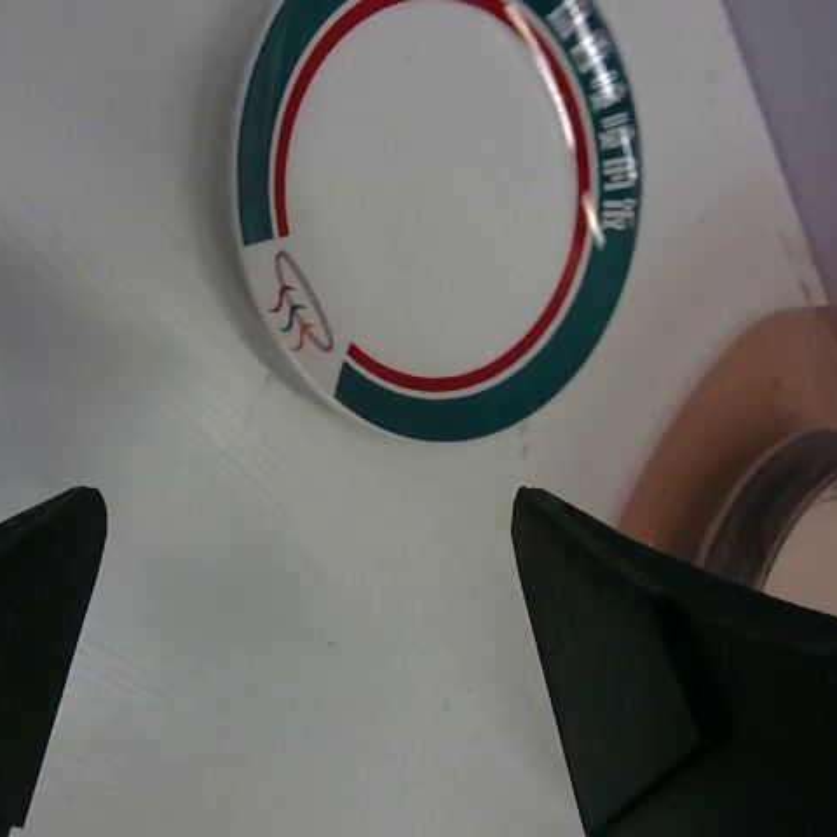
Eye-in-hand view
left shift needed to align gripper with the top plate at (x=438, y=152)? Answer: No
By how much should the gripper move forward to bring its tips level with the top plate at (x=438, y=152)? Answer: 17.5 cm forward.
